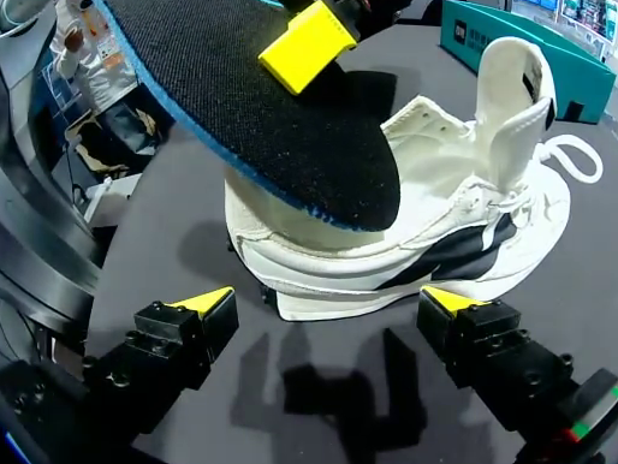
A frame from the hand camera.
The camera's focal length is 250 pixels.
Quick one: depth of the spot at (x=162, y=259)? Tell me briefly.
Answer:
From the lens, the spot at (x=162, y=259) is about 24cm away.
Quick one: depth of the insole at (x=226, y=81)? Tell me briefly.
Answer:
From the lens, the insole at (x=226, y=81) is about 6cm away.
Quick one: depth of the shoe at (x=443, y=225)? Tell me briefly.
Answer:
From the lens, the shoe at (x=443, y=225) is about 10cm away.
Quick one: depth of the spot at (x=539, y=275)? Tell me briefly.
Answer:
From the lens, the spot at (x=539, y=275) is about 16cm away.
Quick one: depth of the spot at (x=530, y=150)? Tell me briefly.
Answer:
From the lens, the spot at (x=530, y=150) is about 7cm away.
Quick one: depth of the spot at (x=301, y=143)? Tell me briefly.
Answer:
From the lens, the spot at (x=301, y=143) is about 8cm away.
